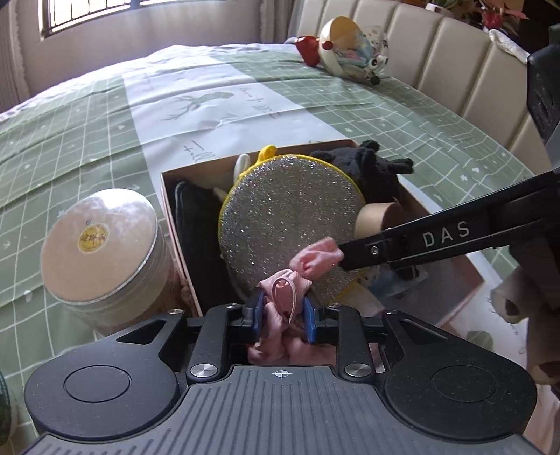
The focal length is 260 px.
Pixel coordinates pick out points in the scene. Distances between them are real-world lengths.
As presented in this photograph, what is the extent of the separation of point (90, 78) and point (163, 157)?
747 mm

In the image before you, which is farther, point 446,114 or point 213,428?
point 446,114

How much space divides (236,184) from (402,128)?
429mm

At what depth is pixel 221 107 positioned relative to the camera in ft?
1.42

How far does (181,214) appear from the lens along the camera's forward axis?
0.17 metres

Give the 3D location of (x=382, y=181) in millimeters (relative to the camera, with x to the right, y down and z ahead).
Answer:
(80, -39, 194)

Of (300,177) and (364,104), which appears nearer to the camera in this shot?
(300,177)

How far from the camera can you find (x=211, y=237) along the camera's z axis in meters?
0.19

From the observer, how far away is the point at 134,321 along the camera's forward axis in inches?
4.56

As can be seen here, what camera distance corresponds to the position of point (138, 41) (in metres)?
1.25

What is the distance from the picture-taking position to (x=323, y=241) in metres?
0.16

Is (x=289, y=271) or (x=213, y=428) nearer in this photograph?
(x=213, y=428)

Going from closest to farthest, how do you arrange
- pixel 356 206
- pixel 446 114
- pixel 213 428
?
pixel 213 428, pixel 356 206, pixel 446 114

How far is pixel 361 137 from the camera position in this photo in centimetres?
41.1

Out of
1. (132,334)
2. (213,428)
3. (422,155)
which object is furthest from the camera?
(422,155)

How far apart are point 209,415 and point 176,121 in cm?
43.9

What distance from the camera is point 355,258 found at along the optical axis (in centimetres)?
15.4

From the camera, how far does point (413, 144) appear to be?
42.3cm

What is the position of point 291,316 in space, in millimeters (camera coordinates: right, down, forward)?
(5, 43, 127)

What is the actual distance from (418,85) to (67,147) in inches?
38.78

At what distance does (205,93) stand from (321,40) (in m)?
0.41

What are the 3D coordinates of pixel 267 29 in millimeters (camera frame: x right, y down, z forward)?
(-106, -1550, 1581)
